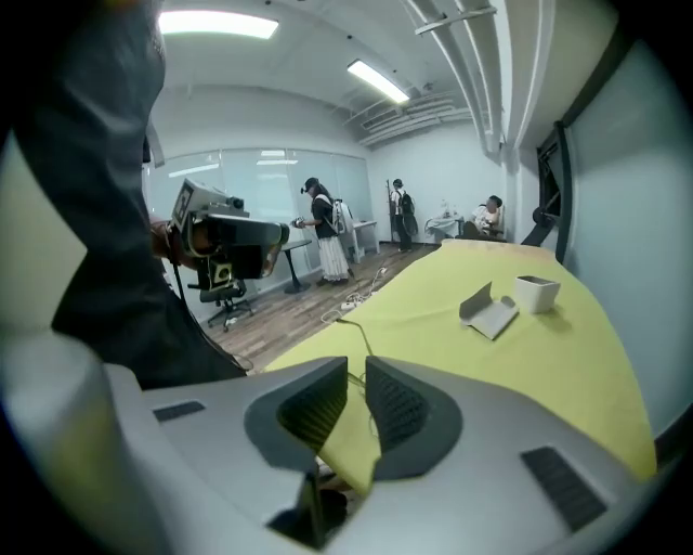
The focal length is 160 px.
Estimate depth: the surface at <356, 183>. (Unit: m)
3.567 metres
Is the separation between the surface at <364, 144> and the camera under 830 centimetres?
yes
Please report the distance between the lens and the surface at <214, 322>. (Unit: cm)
181.8 centimetres
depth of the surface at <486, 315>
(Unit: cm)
33.6 centimetres
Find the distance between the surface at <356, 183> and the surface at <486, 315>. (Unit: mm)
3956 millimetres
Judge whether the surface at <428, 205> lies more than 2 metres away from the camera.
yes
